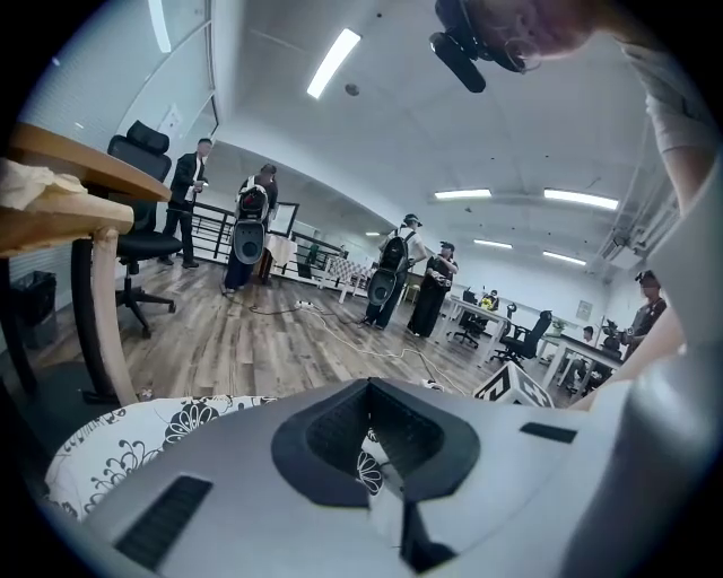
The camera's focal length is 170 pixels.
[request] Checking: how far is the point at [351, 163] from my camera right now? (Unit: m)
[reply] 3.20 m
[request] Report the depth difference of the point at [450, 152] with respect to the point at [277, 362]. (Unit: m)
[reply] 1.74 m
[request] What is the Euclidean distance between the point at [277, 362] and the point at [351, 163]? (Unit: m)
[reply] 3.97 m
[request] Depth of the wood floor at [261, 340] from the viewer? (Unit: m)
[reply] 1.05 m
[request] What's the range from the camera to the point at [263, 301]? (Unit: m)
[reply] 1.72 m
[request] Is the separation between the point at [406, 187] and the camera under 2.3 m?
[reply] no
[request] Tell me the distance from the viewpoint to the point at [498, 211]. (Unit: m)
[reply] 3.46 m
